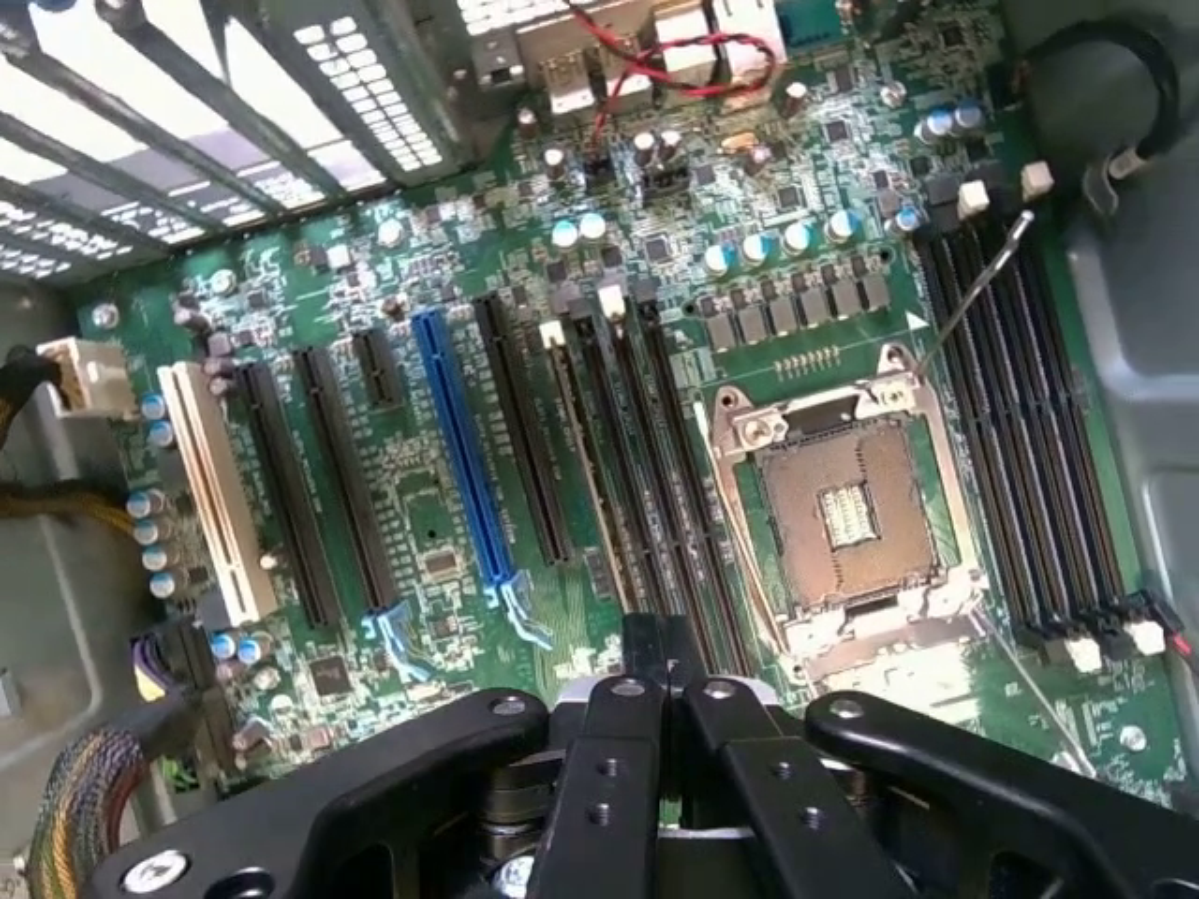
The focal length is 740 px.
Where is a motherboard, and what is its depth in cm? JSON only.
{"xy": [471, 452], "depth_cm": 23.6}
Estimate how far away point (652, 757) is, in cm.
9.3
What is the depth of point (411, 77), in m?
0.178
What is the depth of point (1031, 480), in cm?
24.0
